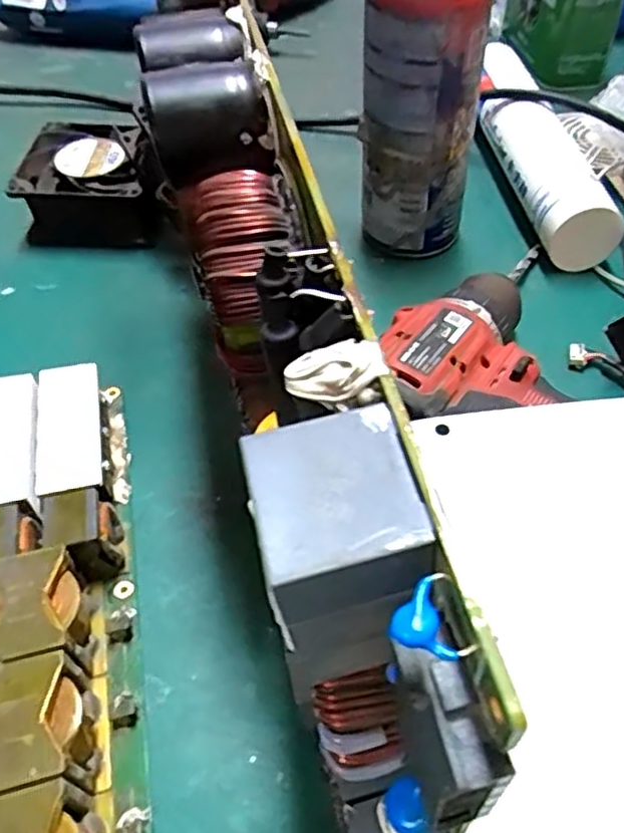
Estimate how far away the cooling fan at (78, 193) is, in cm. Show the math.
Edges: (7, 184), (158, 184)
Actual size ≈ 9.7 cm
Size in pixels = 158 - 7 = 151 px
Focal length ≈ 680 px
Depth = focal length · actual size / size in pixels = 680 · 9.7 / 151 = 43.7 cm
